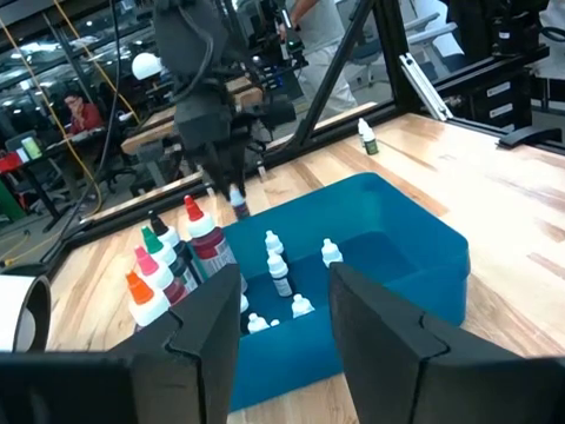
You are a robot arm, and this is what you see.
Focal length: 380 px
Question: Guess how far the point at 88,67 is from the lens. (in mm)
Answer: ~3245mm

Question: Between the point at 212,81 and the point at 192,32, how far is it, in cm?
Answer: ~4.8cm

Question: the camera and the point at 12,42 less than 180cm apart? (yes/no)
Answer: no

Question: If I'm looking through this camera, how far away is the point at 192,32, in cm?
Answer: ~32.5cm

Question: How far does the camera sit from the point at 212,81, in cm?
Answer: ~35.9cm

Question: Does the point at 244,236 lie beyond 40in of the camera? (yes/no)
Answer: no

